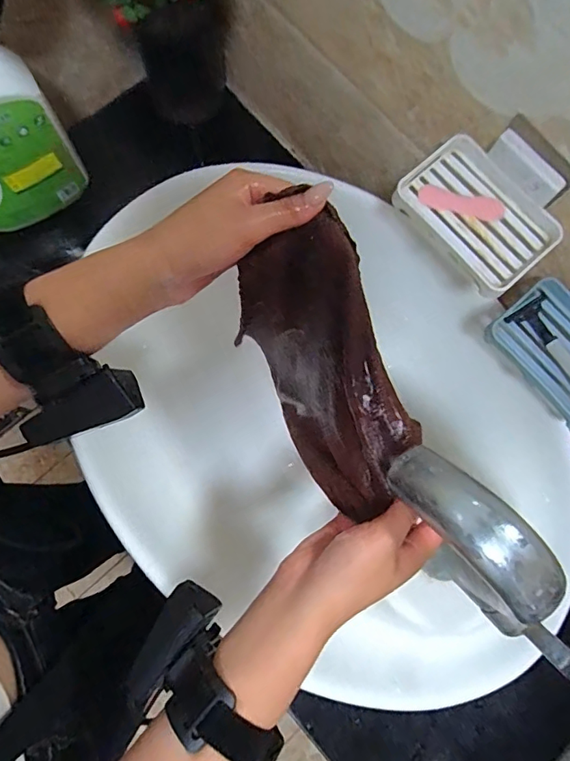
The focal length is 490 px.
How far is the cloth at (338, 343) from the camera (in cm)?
39.8
